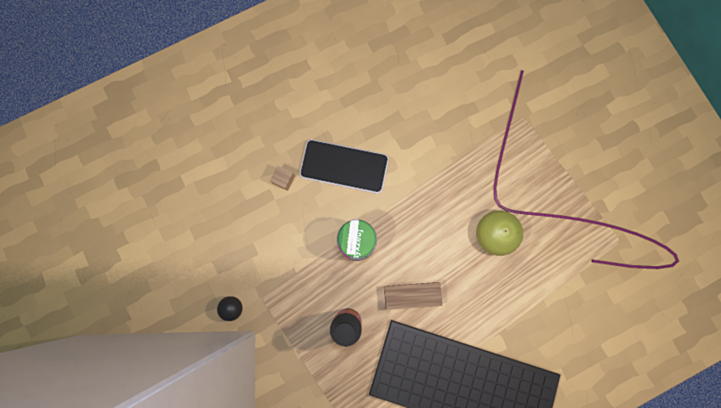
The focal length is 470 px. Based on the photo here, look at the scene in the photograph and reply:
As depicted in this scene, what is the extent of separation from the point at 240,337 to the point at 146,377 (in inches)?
10.88

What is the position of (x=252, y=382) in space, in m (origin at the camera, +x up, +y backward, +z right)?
(-0.302, -0.799, -0.182)

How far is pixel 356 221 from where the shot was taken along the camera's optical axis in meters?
0.750

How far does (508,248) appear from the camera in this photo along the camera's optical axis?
78.2cm

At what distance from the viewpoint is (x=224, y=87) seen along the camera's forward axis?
0.889 meters

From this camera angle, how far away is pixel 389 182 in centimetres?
86.3

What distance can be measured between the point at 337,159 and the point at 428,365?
394 millimetres

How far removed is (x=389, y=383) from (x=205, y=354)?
13.44 inches

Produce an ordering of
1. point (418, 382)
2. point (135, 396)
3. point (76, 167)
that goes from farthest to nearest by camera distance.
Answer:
point (76, 167) → point (418, 382) → point (135, 396)

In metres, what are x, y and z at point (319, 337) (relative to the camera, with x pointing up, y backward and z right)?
(-0.234, -0.823, -0.072)

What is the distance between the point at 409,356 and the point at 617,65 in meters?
0.665

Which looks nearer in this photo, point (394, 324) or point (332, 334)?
point (332, 334)

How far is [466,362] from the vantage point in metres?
0.803

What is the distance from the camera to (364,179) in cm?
85.5

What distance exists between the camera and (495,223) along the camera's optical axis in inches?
30.78

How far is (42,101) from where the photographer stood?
1.808 metres

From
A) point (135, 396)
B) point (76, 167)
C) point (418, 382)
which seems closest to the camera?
point (135, 396)

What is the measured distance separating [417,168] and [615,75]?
0.417 meters

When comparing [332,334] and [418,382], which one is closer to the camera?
[332,334]

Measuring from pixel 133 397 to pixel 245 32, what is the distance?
0.709 metres

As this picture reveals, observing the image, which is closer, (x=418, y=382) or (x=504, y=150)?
(x=418, y=382)

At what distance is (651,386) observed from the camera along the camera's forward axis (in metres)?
0.811

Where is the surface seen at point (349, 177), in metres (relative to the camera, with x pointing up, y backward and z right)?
(0.049, -0.856, -0.019)
